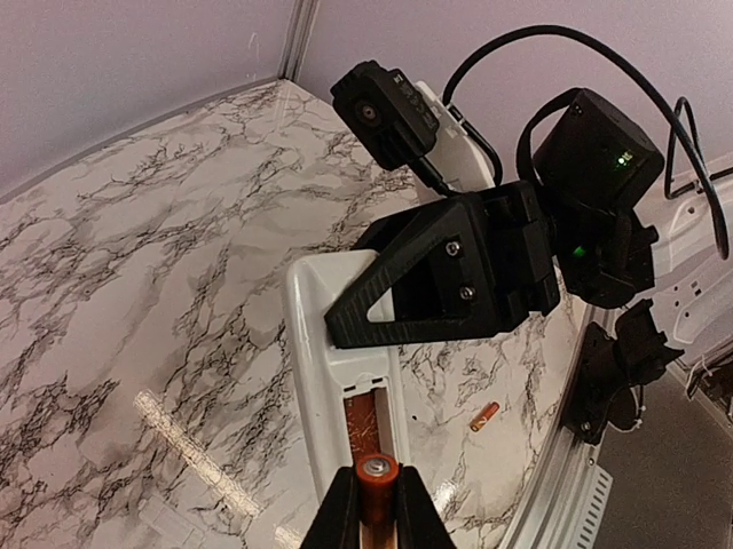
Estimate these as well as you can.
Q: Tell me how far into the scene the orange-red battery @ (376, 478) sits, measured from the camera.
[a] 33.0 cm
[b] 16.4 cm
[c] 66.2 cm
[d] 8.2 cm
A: d
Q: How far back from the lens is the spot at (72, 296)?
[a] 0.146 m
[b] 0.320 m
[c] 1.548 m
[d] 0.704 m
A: b
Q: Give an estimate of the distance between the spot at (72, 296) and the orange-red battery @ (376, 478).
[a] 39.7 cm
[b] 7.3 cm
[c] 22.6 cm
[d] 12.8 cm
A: a
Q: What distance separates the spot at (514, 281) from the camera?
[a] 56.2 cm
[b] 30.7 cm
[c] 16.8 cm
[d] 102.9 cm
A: c
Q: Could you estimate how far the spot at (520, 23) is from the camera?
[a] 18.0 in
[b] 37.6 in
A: a
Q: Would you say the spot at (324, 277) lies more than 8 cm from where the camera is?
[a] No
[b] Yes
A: b
